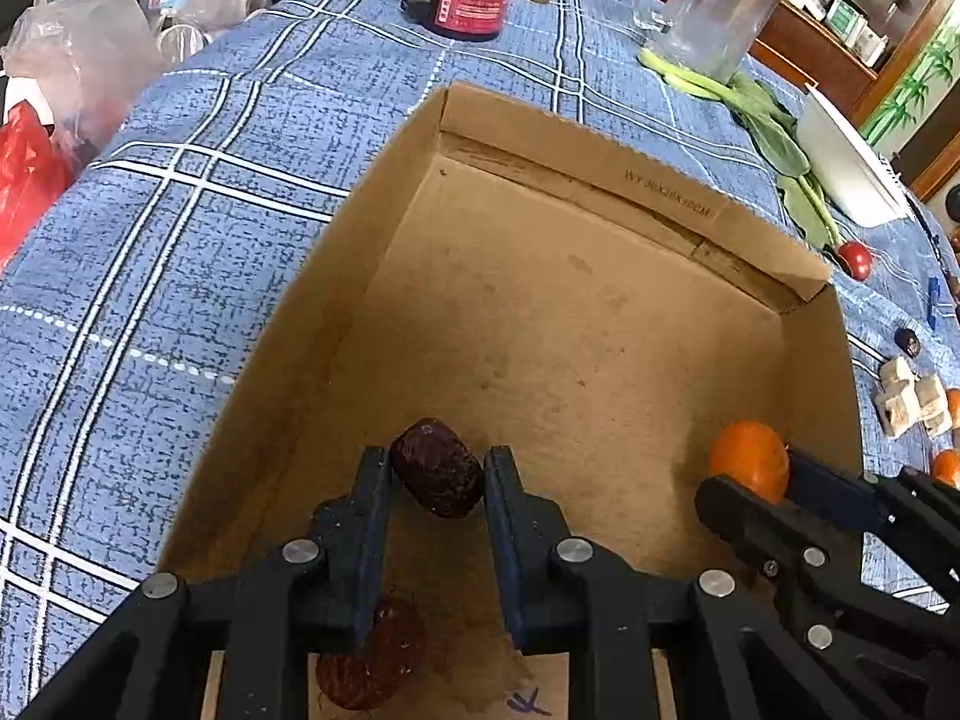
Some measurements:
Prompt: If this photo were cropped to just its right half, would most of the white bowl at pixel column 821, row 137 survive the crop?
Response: yes

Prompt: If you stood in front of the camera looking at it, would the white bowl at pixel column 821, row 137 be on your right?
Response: no

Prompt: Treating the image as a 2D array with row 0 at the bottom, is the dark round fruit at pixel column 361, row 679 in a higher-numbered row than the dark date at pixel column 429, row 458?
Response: no

